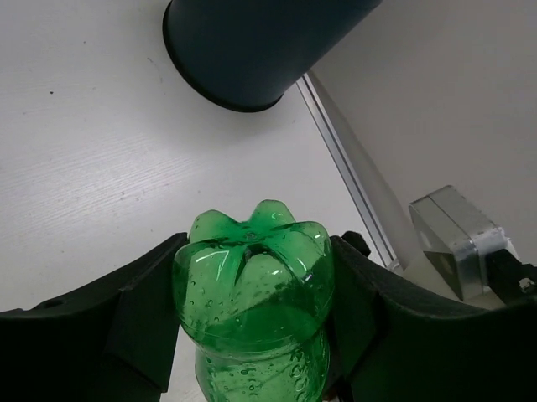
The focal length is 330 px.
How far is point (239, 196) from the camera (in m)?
0.50
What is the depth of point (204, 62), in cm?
46.2
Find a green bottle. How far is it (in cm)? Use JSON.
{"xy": [254, 278], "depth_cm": 11.2}
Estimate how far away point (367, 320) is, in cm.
8.5
